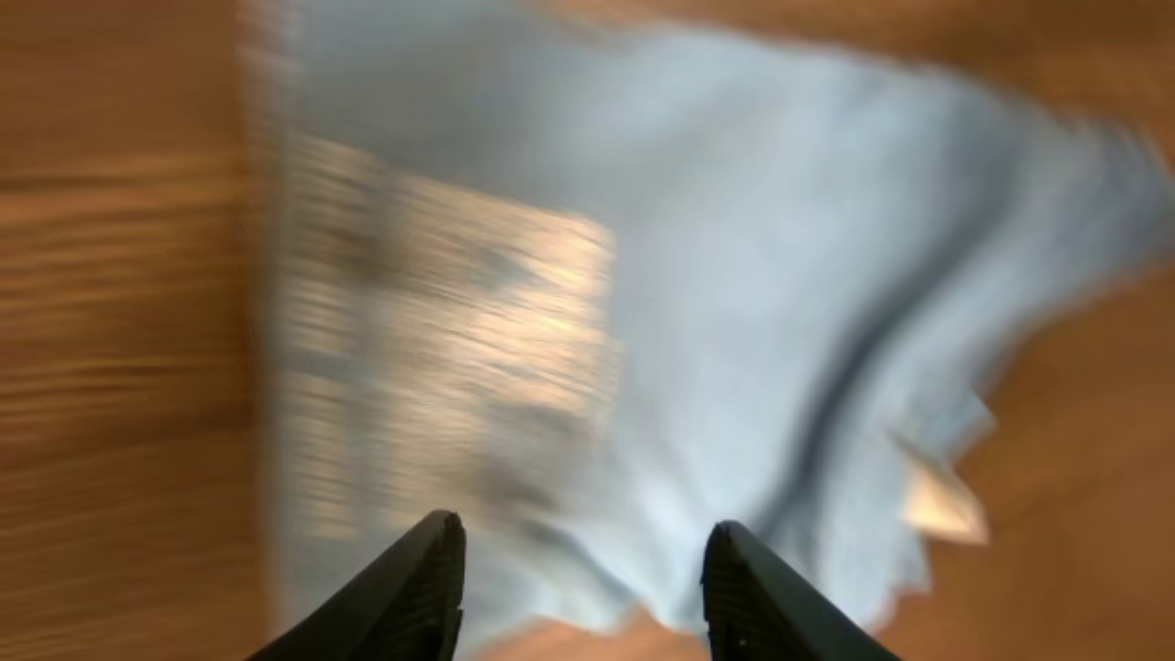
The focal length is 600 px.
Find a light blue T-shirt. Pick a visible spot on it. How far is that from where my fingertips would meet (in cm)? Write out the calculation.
Where the fingertips would meet: at (584, 543), depth ≈ 9.5 cm
Light blue T-shirt: at (735, 276), depth ≈ 20.1 cm
Ahead = object depth - fingertip depth = 20.1 - 9.5 = 10.6 cm
Right of the fingertips ≈ 5.0 cm
Down from the fingertips ≈ -5.3 cm
Straight-line distance = √(ahead² + right² + down²) = √(10.6² + 5.0² + (-5.3)²) = 12.9 cm
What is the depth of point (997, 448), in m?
0.25
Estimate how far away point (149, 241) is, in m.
0.16
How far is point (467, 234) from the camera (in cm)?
17.9
